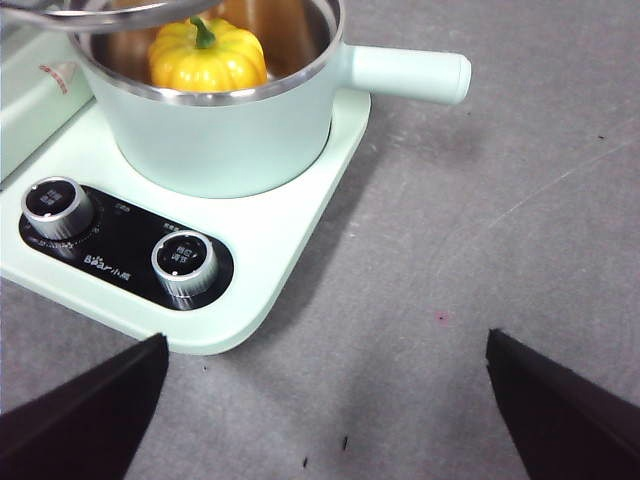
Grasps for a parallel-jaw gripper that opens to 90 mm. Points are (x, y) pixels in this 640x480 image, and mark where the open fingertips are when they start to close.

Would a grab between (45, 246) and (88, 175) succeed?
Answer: No

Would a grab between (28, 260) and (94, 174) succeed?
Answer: No

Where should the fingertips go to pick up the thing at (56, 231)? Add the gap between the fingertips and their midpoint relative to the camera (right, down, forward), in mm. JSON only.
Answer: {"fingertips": [[16, 197], [107, 237]], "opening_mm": 65, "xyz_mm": [-160, -13, 272]}

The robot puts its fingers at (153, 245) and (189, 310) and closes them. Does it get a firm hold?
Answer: Yes

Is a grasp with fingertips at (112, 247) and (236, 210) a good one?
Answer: No

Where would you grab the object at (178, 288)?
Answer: [[139, 285], [233, 253]]

